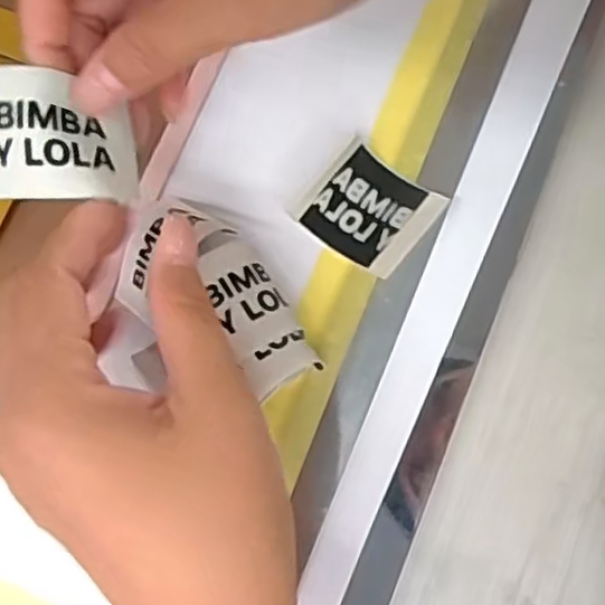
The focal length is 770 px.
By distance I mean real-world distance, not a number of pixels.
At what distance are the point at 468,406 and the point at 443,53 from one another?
14.7cm

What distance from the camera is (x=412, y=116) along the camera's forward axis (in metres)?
0.315

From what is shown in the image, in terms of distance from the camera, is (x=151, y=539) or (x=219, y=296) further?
(x=219, y=296)

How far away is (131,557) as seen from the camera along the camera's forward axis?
0.201 metres

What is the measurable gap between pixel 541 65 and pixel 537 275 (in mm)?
88

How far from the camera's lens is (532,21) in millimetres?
320

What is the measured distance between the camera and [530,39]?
0.320 m

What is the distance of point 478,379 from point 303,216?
9.7cm

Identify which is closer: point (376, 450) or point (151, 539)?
point (151, 539)

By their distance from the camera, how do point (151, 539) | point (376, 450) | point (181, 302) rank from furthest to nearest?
point (376, 450) > point (181, 302) > point (151, 539)

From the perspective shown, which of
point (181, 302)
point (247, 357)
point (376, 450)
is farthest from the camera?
point (376, 450)

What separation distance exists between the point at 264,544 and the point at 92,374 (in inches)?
2.58

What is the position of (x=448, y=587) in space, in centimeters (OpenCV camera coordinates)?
(5.6, 11.0, 30.0)

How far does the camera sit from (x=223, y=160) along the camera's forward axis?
0.311 meters

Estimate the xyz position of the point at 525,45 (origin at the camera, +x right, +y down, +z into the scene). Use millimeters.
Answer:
(93, -107, 321)

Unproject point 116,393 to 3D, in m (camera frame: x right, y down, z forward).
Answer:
(-0.050, 0.025, 0.208)

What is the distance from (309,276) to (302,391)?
0.151ft

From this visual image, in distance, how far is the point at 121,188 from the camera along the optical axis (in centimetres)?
24.8

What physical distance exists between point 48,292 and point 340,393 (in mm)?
122

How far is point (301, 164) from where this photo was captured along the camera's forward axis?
1.027ft

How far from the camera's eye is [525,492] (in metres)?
0.302

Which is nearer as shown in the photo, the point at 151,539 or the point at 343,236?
the point at 151,539

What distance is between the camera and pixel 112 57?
0.765ft
